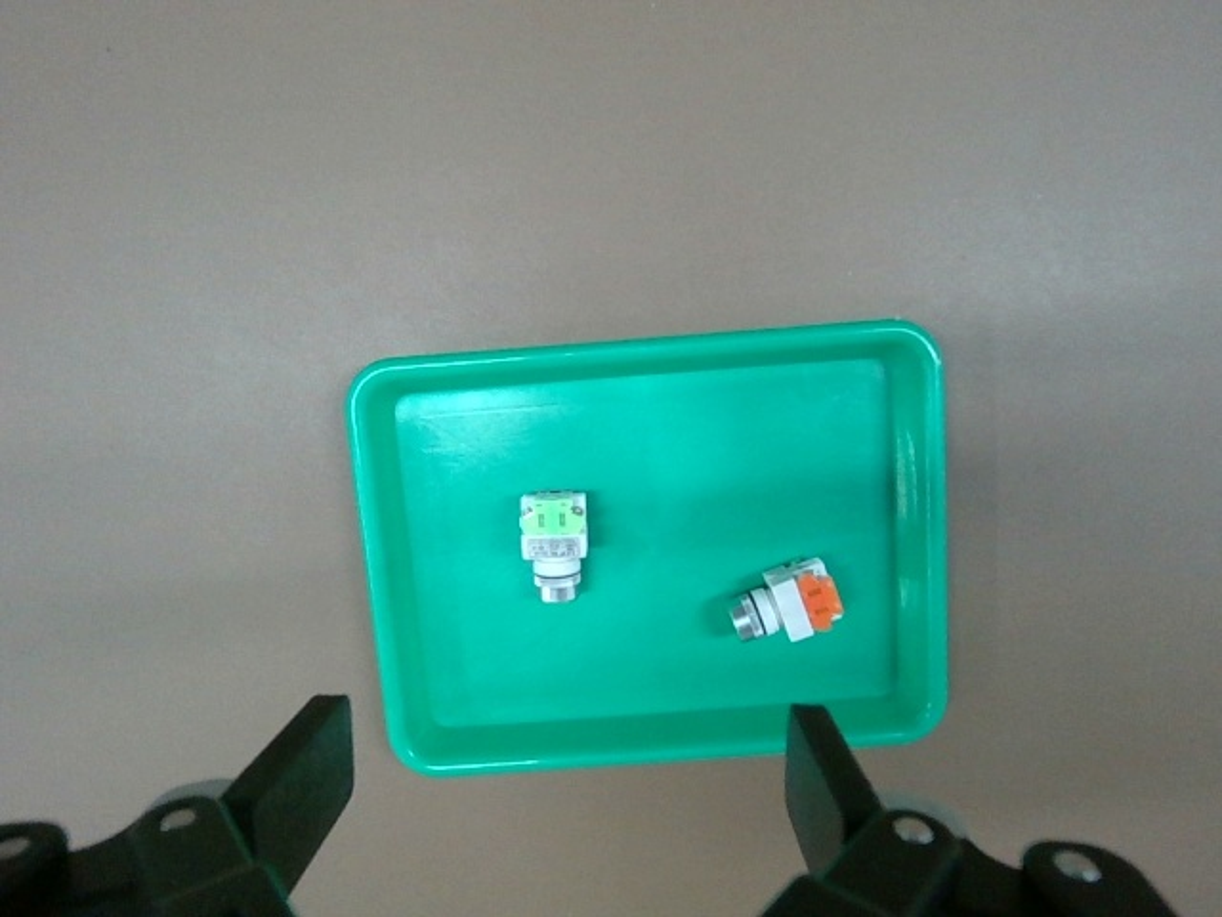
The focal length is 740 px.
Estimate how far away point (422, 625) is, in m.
0.461
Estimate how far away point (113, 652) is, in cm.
46.0
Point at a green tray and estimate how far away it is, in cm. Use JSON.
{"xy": [739, 453], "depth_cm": 44.6}
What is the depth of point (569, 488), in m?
0.449
